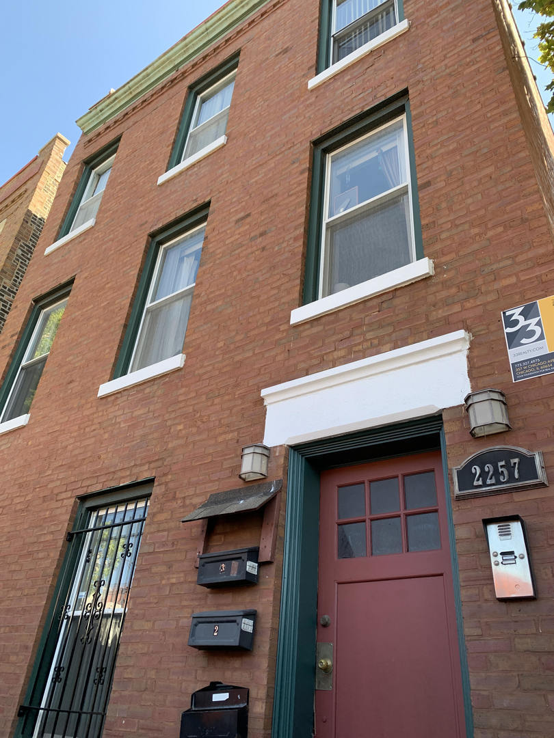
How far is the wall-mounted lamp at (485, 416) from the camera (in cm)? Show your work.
Endpoints: (483, 389), (491, 435)
Actual span ≈ 26.1 cm
Span in pixels = √((491 - 483)² + (435 - 389)²) = 47 px
Focal length ≈ 600 px
Depth = focal length × actual span / span in pixels = 600 × 26.1 / 47 = 333.2 cm
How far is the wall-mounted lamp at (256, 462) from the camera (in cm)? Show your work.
Endpoints: (253, 443), (253, 480)
Actual span ≈ 26.8 cm
Span in pixels = 480 - 443 = 37 px
Depth = focal length × actual span / span in pixels = 600 × 26.8 / 37 = 434.6 cm
